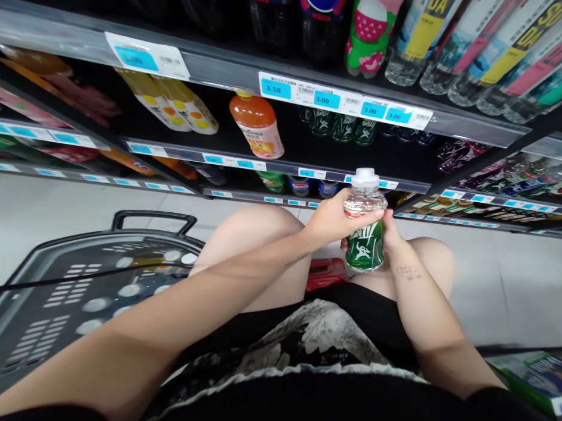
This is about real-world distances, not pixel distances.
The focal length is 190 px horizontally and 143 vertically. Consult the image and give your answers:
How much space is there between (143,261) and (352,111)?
0.880 metres

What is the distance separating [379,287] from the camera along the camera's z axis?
1.092 feet

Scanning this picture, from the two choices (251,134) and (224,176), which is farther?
(224,176)

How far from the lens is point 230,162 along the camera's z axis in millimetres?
622

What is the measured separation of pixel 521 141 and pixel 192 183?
41.81 inches

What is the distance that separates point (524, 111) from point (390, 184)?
14.03 inches

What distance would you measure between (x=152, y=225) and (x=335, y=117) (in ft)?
3.340

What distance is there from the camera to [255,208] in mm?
349

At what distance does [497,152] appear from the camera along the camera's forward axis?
0.257 m

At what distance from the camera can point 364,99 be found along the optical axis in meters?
0.271

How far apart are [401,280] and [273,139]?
1.637 feet

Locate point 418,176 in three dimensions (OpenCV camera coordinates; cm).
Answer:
(90.1, -31.1, 105.8)

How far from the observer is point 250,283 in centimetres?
26.3

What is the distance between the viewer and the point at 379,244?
0.284 m

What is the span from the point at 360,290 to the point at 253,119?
55.3cm

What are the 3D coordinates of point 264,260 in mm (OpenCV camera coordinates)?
(-17, 84, 269)

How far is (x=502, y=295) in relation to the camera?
26.51 inches

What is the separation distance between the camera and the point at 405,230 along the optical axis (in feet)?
2.857

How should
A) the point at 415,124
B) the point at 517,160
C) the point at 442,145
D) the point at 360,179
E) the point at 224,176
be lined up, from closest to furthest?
the point at 360,179, the point at 415,124, the point at 517,160, the point at 442,145, the point at 224,176

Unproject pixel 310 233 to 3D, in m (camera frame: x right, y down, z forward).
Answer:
(0.041, 0.043, 0.272)

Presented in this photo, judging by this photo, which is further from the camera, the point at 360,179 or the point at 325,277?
the point at 325,277

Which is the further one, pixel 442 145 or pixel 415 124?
pixel 442 145

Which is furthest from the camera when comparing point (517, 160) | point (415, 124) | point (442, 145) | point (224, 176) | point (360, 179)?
point (224, 176)
